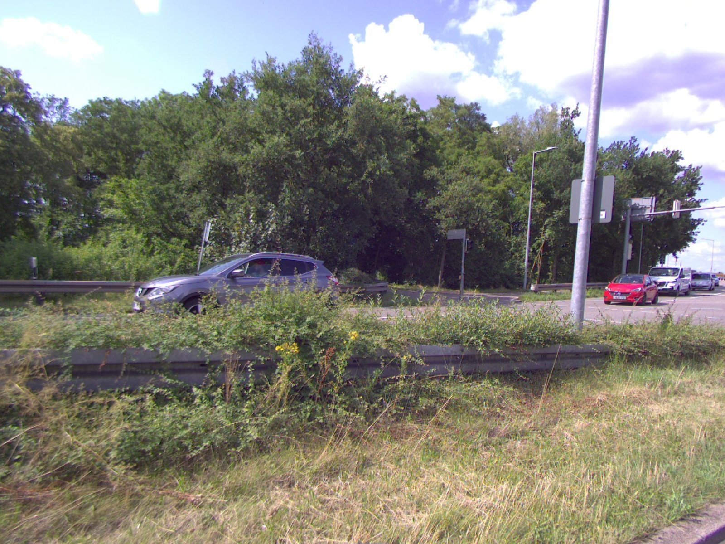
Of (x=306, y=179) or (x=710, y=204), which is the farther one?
(x=710, y=204)

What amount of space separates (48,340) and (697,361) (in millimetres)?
7890

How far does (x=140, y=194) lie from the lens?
84.4ft

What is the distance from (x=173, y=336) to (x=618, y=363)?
546 centimetres

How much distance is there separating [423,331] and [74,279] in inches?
458

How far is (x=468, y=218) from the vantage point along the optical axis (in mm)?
25080

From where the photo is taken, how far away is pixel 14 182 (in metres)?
27.5

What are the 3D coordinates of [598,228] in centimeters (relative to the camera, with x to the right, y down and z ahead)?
(1772, -314, 3316)

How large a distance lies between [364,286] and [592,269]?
38.8m

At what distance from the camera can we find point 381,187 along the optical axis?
61.0ft

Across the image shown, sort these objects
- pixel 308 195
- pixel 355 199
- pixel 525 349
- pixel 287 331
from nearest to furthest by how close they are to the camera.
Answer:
pixel 287 331, pixel 525 349, pixel 308 195, pixel 355 199

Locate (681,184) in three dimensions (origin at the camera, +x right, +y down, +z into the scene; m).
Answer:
(26.46, -6.97, 36.61)

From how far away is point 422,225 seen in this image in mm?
33741

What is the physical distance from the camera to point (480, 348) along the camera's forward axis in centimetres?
477

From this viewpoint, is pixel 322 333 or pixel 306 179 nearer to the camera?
pixel 322 333

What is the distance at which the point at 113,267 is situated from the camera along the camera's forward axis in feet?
47.3

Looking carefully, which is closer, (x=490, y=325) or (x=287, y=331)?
(x=287, y=331)

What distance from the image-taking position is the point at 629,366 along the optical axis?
5.78m

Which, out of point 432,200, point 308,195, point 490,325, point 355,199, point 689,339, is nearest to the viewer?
point 490,325

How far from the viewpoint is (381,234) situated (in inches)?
1141

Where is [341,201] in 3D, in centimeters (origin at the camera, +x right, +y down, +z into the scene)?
(-88, -286, 1902)

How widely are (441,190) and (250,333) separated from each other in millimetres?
22342

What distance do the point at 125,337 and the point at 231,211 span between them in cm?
1492
